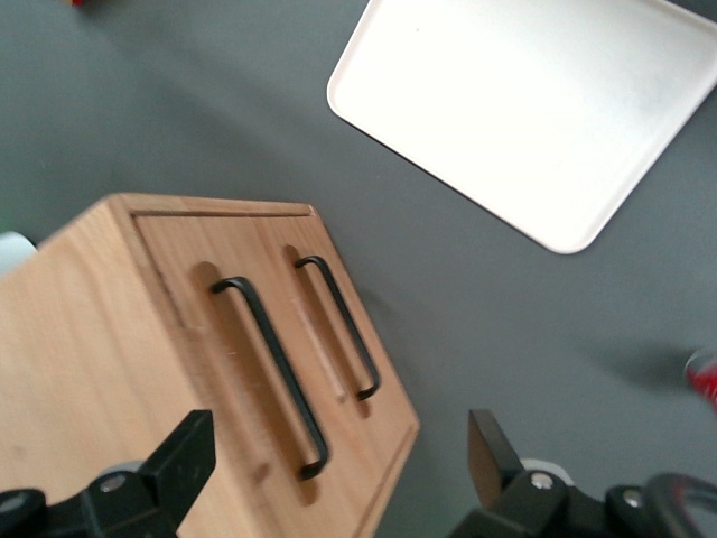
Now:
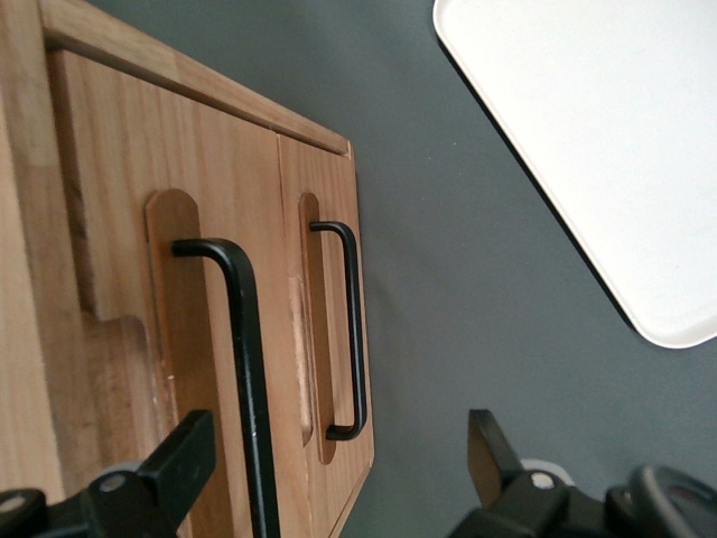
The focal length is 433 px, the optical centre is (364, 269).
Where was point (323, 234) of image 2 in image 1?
[306, 267]
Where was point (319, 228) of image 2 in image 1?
[301, 263]
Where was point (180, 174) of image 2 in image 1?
[203, 254]
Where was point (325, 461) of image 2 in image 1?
[365, 416]
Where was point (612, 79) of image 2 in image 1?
[456, 95]
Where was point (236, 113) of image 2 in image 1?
[223, 215]
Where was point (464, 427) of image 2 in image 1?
[471, 372]
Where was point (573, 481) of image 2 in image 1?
[565, 379]
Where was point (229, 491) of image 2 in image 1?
[287, 416]
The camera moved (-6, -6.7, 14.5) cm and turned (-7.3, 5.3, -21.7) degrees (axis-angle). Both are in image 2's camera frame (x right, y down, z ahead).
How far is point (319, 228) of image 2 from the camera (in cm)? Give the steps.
Same point in image 1: (301, 263)
Lens distortion: small
Corrected for the turn = (301, 263) rotated by (7.3, -5.3, 21.7) degrees = (277, 177)
Disparity in y = 177 − 228 = -51 px
Pixels from centre = 177 − 269 = -92 px
Depth = (focal length × move down − pixels from centre × move ahead) ÷ disparity = (433 × (-6.7) − (-92) × 14.5) ÷ (-51) = (-2901.1 − (-1334)) ÷ (-51) = -1567.1 ÷ (-51) = 30.7 cm
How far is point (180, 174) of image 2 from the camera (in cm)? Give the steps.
Same point in image 1: (203, 254)
Lens distortion: small
Corrected for the turn = (203, 254) rotated by (7.3, -5.3, 21.7) degrees = (181, 127)
Disparity in y = 127 − 174 = -47 px
Pixels from centre = 127 − 269 = -142 px
Depth = (focal length × move down − pixels from centre × move ahead) ÷ disparity = (433 × (-6.7) − (-142) × 14.5) ÷ (-47) = (-2901.1 − (-2059)) ÷ (-47) = -842.1 ÷ (-47) = 17.9 cm
